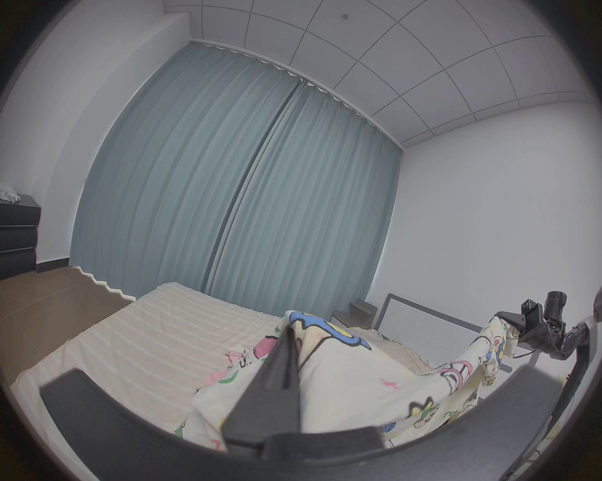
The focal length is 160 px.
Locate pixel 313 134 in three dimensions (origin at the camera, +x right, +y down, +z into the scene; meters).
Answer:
(0.141, -1.108, 1.523)

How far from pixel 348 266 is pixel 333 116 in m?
1.748

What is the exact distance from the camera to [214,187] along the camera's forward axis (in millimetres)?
1236

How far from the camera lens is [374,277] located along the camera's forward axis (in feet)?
6.077

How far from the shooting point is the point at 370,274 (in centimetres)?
186.7

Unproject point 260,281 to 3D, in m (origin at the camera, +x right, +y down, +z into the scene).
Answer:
(-0.358, 0.365, 1.406)

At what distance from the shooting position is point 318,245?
1.587m

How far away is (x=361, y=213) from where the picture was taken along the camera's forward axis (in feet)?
5.778

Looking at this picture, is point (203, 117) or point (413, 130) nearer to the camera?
point (203, 117)

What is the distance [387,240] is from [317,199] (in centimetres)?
104.1

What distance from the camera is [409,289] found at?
135.6cm

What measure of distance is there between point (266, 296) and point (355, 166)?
168.4cm

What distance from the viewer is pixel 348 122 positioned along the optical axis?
66.06 inches

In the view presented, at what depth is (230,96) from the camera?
1.196m

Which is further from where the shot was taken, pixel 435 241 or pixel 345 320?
pixel 345 320

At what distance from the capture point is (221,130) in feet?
3.966

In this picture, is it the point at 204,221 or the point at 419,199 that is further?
the point at 419,199

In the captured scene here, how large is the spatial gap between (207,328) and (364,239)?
5.543ft

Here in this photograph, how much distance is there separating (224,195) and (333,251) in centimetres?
115.3

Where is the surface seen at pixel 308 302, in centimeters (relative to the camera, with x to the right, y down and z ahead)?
(8.2, 62.4, 158.0)

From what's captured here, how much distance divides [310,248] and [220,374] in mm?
1240
